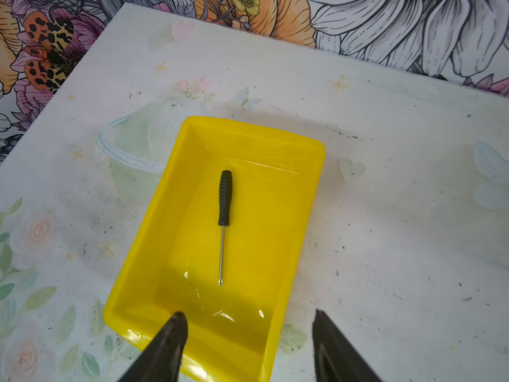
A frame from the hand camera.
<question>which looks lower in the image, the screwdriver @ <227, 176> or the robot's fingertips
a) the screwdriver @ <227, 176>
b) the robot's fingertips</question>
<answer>b)</answer>
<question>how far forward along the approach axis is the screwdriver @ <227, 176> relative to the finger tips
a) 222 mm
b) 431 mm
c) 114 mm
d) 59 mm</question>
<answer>a)</answer>
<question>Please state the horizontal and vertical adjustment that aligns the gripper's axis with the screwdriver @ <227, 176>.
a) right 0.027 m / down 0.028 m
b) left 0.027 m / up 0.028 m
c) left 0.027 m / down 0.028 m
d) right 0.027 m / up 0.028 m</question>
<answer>c)</answer>
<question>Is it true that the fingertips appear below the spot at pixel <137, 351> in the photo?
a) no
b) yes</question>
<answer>a)</answer>
